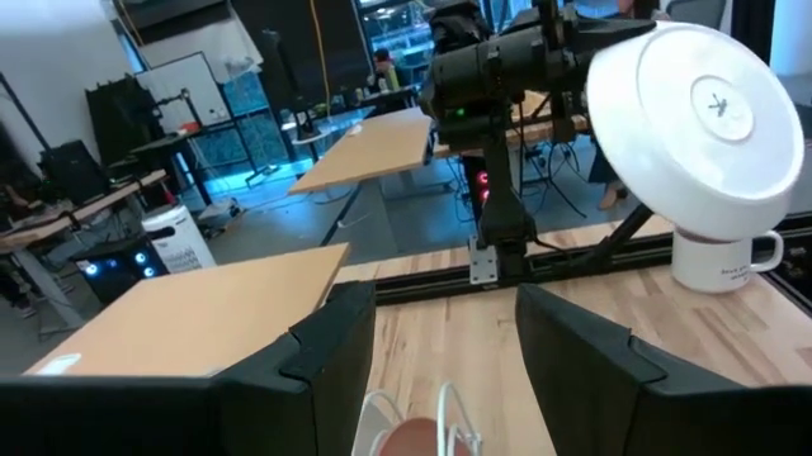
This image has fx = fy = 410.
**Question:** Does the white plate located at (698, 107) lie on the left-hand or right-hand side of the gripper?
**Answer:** Right

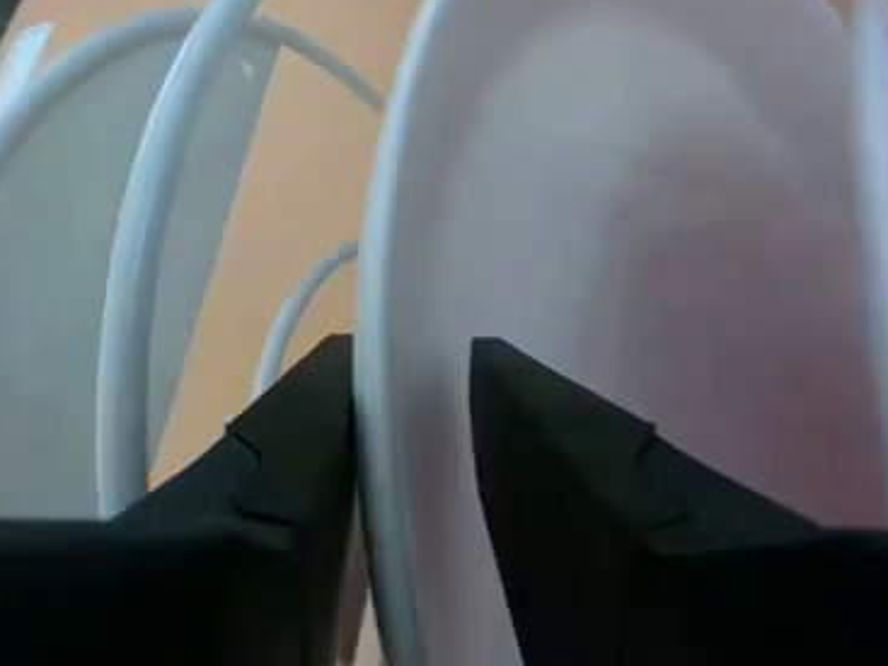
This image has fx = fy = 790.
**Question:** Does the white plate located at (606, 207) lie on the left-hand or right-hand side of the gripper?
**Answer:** Right

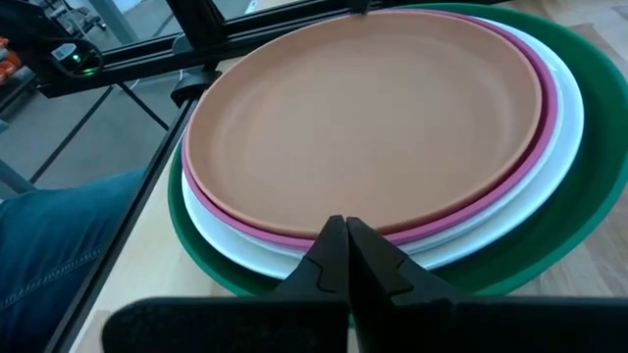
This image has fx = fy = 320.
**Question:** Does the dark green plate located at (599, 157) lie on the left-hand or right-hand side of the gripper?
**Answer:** Right

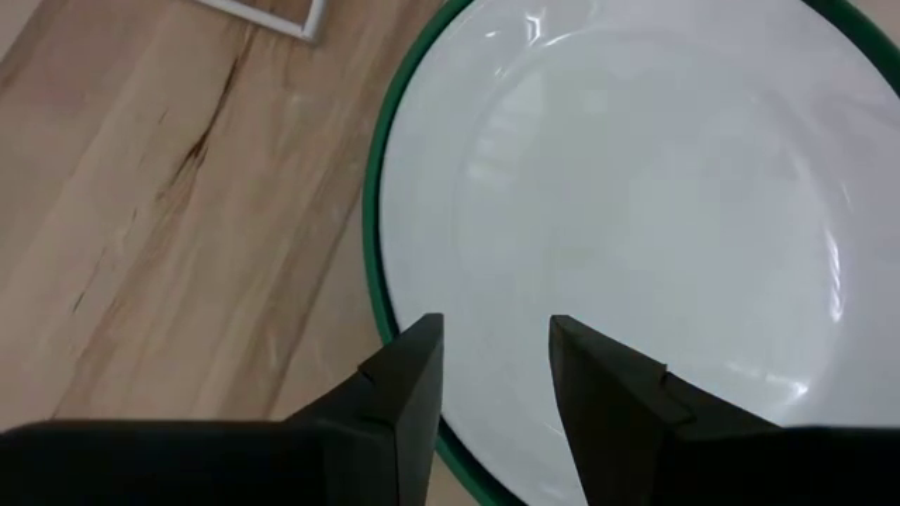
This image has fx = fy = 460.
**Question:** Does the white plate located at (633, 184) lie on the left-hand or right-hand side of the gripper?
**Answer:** Right

